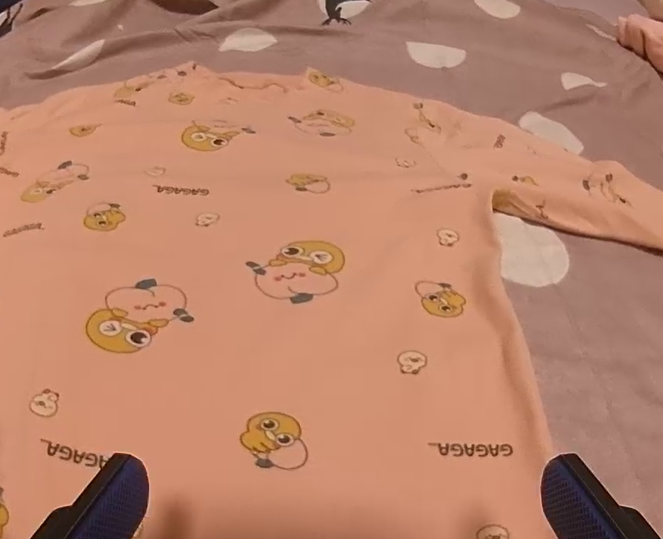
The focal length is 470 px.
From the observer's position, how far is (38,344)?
0.174m

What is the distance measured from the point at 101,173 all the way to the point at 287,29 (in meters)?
0.301

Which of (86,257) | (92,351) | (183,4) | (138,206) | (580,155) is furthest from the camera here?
(183,4)

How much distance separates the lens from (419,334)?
0.664ft

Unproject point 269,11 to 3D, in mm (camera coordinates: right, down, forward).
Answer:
(-76, -312, 501)

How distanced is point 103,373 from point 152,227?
8.8cm

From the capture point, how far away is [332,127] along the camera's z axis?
1.068ft

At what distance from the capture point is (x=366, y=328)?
0.202 m

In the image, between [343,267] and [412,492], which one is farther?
[343,267]

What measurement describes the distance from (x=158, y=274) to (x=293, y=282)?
0.210 ft

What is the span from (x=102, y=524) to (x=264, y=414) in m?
0.092

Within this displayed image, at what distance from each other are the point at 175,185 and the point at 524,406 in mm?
214

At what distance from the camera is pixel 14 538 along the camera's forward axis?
115 mm

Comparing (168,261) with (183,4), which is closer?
(168,261)

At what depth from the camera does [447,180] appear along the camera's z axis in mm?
282

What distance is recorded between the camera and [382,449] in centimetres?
16.2

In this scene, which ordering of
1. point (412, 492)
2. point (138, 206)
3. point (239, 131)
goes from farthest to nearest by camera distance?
point (239, 131) → point (138, 206) → point (412, 492)

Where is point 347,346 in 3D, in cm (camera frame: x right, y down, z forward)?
(0.7, 3.2, 19.5)

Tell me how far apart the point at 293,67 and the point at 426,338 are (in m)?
0.310

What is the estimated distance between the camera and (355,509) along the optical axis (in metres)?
0.144

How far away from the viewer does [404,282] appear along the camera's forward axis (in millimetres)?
225

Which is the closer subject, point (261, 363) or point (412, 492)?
point (412, 492)

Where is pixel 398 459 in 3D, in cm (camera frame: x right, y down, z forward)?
(2.4, 6.8, 16.0)
